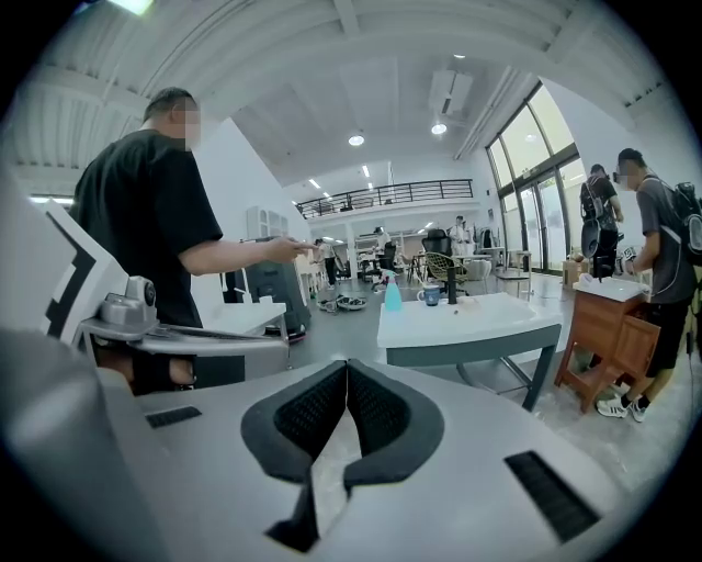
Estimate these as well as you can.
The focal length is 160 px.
hey which is further back, the spray bottle at [393, 292] or the spot at pixel [352, 214]
Answer: The spot at pixel [352, 214].
hey which is further back, the spot at pixel [368, 189] or the spot at pixel [281, 133]
Answer: The spot at pixel [368, 189].
hey which is further back, the spot at pixel [431, 155] or the spot at pixel [339, 338]
Answer: The spot at pixel [431, 155].
Camera-to-spot at pixel [437, 139] range (m)?
Answer: 4.58 metres.
What's the 3D distance the spray bottle at [393, 292] to the spot at pixel [339, 338] (m)?
Answer: 1.02 metres.
Say the depth of the spot at pixel [457, 147]. In m, please.
Answer: 4.66 metres.
how far apart the spot at pixel [281, 133] and the spot at pixel [352, 214]
In m, please.
Answer: 3.91 metres.
